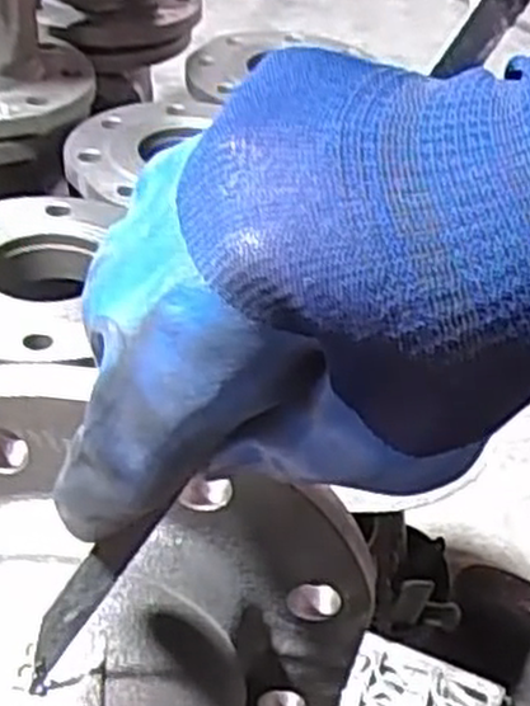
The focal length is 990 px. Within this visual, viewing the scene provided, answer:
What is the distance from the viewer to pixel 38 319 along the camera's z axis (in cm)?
61.3

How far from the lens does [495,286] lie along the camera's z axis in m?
0.180

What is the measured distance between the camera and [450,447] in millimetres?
198

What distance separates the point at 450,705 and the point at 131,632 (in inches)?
8.35

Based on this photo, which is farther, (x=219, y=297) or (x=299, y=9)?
(x=299, y=9)

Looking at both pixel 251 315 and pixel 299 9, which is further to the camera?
pixel 299 9

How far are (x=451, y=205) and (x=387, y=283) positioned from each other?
2.0 centimetres

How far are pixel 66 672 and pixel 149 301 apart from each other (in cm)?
11.7

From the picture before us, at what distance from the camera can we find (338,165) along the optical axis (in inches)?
7.29

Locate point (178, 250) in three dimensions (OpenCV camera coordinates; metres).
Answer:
(-0.016, -0.019, 0.191)

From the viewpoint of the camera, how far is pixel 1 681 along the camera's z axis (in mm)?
252

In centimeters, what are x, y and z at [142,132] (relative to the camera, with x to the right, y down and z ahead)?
(-9.8, -17.7, 83.5)

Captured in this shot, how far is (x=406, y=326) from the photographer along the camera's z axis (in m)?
0.180

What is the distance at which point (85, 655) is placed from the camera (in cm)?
26.1

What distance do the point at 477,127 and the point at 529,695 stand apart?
1.723 ft

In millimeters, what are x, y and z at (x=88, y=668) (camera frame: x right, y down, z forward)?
(-47, 84, 258)

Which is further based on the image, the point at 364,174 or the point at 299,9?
the point at 299,9

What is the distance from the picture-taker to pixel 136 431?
0.659 feet

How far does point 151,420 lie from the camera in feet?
0.648

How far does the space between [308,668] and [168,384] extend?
0.617ft
